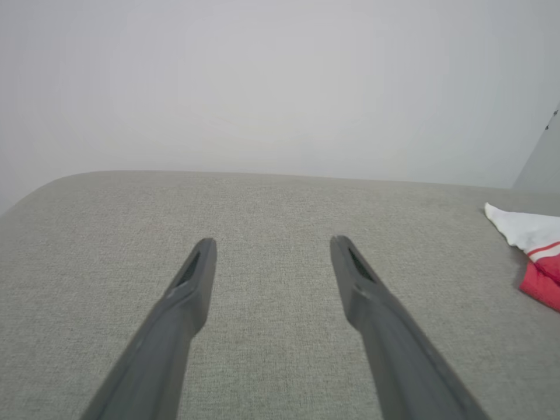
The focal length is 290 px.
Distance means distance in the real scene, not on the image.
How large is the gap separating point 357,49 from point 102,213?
0.48 meters

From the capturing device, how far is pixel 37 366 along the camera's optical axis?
19.5cm

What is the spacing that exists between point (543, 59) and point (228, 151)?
25.32 inches

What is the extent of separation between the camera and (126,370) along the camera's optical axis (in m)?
0.06

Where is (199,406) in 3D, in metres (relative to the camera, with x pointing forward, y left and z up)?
(0.185, 0.052, -0.127)

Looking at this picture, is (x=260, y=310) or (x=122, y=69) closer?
(x=260, y=310)

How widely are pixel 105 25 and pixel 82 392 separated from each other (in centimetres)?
52.2

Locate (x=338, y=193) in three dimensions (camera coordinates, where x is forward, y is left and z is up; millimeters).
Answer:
(427, -85, 25)

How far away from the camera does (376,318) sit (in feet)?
0.24

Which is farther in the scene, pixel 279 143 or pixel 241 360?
pixel 279 143

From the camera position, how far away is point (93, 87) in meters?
0.51

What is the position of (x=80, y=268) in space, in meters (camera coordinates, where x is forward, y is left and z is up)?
(0.272, 0.194, -0.056)

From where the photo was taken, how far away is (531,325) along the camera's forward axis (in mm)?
250

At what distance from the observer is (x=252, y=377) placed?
201 mm

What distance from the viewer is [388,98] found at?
55.0 cm

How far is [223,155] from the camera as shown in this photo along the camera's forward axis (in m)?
0.60

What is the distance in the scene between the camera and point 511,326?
24.8 centimetres

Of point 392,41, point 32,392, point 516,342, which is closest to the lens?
point 32,392

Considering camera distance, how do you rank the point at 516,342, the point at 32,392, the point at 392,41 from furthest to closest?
1. the point at 392,41
2. the point at 516,342
3. the point at 32,392

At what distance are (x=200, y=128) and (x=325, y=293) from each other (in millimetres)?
433

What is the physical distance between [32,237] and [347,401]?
1.179 feet

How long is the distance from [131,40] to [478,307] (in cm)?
60.7

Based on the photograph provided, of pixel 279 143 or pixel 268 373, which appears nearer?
pixel 268 373
